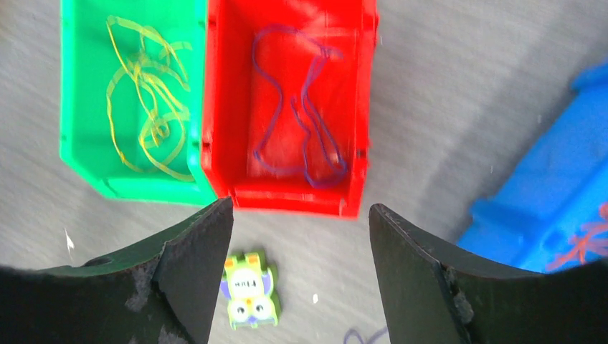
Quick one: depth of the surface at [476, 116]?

Roughly 0.275 metres from the viewpoint.

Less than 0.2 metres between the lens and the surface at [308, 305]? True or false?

False

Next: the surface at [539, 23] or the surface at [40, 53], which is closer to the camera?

I'd say the surface at [539, 23].

